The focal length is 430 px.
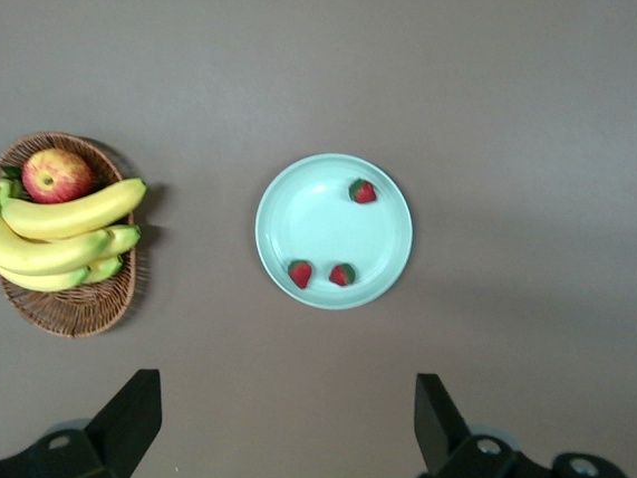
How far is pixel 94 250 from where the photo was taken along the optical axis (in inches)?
20.43

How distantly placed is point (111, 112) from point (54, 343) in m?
0.353

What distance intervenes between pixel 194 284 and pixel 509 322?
1.414 feet

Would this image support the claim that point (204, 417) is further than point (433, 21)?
Yes

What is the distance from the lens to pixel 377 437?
62.2 centimetres

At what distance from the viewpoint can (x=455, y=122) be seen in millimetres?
536

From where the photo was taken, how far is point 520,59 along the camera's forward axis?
0.517m

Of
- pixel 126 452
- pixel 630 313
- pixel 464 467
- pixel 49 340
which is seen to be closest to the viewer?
pixel 464 467

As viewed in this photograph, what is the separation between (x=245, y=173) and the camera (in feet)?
1.869

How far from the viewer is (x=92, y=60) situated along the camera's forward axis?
557 millimetres

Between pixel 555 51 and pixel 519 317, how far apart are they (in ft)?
1.098

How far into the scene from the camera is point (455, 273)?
22.47 inches

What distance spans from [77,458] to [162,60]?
552mm

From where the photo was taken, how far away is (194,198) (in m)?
0.581

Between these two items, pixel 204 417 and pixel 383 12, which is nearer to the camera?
pixel 383 12

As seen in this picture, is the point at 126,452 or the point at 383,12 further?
the point at 383,12

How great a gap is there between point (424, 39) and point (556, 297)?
1.216ft

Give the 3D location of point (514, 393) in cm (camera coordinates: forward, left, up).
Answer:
(59.4, -27.0, -21.2)

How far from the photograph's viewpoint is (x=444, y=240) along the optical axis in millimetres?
564

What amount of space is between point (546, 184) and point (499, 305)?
0.166 m

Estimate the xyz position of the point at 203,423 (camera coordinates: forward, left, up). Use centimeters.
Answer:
(64.2, 17.1, -27.5)

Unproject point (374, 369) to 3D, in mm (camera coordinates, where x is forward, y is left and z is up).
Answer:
(604, -78, -181)

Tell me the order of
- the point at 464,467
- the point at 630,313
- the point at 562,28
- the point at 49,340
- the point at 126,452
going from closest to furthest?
the point at 464,467
the point at 126,452
the point at 562,28
the point at 630,313
the point at 49,340
